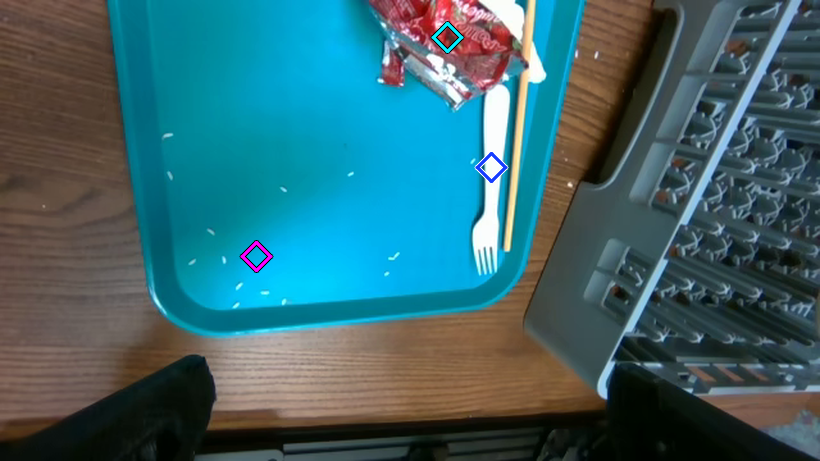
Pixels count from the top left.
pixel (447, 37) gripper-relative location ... 2.2 centimeters right; 6.7 centimeters up; 20.1 centimeters forward
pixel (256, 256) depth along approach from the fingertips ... 19.6 centimeters
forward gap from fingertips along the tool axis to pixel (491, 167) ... 25.6 centimeters
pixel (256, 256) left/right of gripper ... left
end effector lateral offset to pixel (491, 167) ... 6.5 centimeters right
